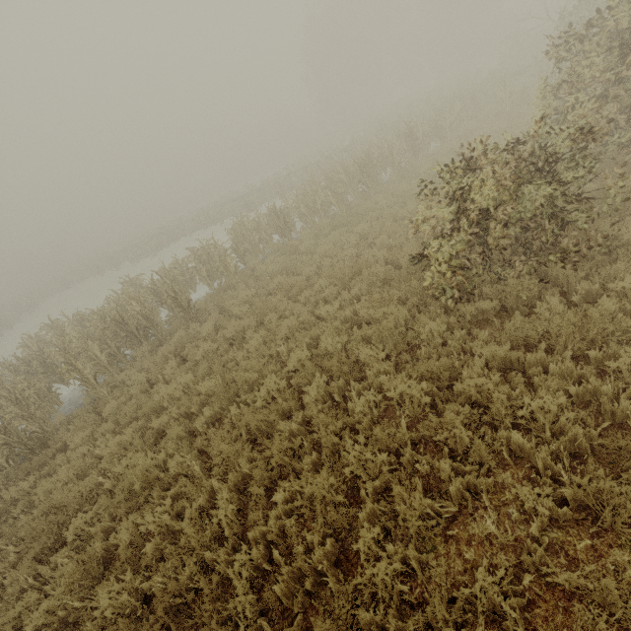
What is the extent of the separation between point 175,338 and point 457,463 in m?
8.57

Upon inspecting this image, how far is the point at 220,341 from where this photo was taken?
355 inches

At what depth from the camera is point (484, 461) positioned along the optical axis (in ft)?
12.5

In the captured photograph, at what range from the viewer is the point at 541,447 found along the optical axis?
3291mm

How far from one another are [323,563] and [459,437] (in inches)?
86.1

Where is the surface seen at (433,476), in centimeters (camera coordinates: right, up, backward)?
(148, -203, -396)

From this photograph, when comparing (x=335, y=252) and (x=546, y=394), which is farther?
(x=335, y=252)

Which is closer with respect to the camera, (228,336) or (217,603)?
(217,603)

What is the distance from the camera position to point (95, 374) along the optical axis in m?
8.79

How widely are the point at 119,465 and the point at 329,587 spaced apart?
4.75 meters

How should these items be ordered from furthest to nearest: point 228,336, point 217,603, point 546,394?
point 228,336
point 546,394
point 217,603

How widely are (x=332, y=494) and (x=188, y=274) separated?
12.9 meters

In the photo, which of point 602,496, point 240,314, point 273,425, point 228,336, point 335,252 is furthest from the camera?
point 335,252

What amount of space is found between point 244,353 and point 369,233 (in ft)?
19.9

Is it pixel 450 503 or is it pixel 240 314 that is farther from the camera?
pixel 240 314

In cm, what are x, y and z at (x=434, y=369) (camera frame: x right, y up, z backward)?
(176, -80, -468)

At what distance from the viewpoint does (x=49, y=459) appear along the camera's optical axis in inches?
290

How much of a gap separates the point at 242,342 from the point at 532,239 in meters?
7.04

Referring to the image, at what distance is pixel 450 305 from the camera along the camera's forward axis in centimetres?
565

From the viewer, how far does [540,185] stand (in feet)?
16.0

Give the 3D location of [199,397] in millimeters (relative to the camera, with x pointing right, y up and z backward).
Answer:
(-2572, -1828, -7004)
